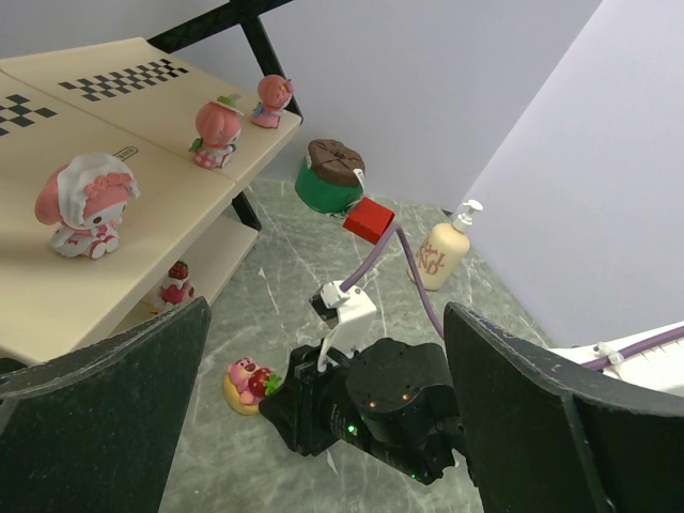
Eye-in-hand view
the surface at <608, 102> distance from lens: 0.843m
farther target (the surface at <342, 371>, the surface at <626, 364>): the surface at <342, 371>
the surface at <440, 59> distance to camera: 0.845m
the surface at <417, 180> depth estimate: 1.064m
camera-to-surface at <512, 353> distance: 0.094m
